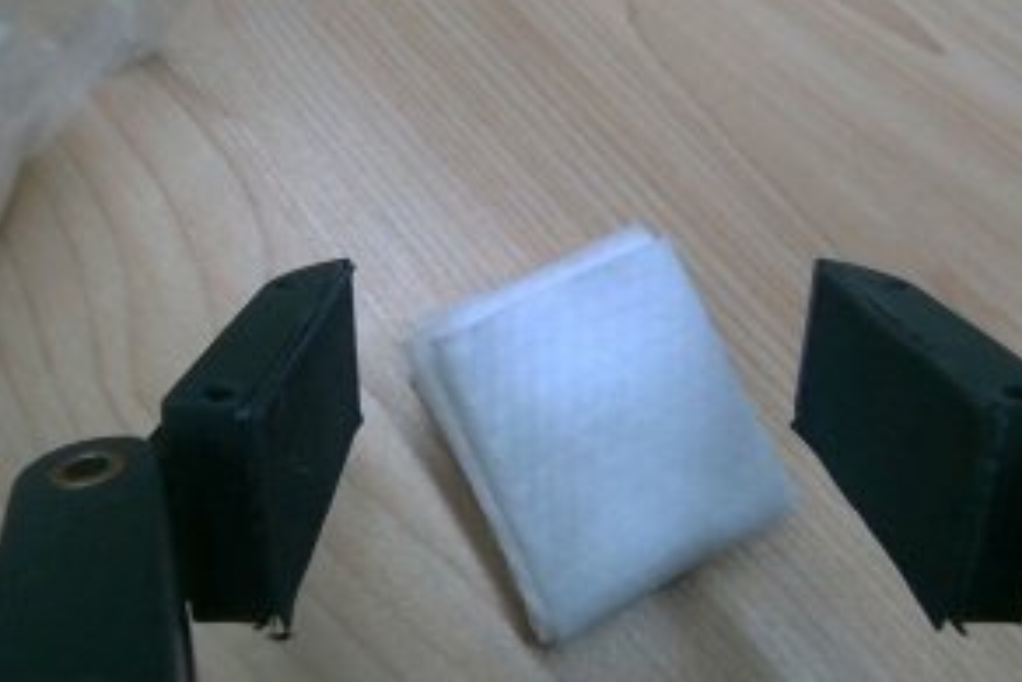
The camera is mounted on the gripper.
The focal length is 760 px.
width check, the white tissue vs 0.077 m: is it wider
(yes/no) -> No.
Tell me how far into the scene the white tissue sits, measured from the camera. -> 0.114 m.
